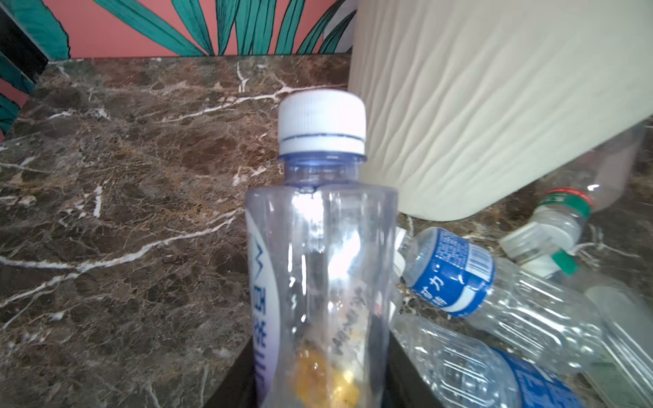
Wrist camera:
Q: To push the blue-labelled bottle at [538, 315] away from the white cap at [320, 115], should I put my hand on the left or right side of the blue-labelled bottle at [538, 315], as seen from the camera?
A: left
Q: Would shifting the white cap at [320, 115] a little to the right in the picture bring it closer to the blue-labelled bottle at [538, 315] there?
A: yes
Q: Suppose a radar at the camera lens pinged once. Would the echo off the white cap at [320, 115] arrive before the echo off the blue-labelled bottle at [538, 315]?
A: yes
